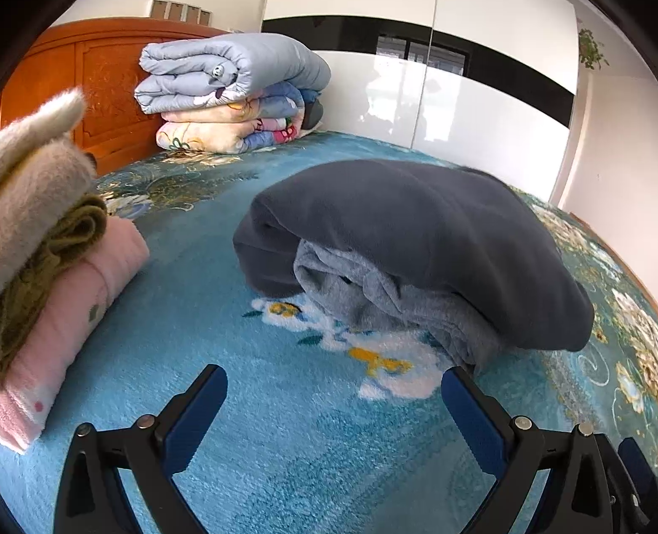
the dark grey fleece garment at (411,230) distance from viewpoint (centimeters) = 15.7
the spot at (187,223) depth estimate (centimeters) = 32.1
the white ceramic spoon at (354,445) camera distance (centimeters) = No white ceramic spoon in this image.
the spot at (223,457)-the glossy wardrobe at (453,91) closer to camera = spot at (223,457)
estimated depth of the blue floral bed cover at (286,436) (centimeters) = 12.3
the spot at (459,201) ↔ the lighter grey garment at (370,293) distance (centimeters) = 10.0
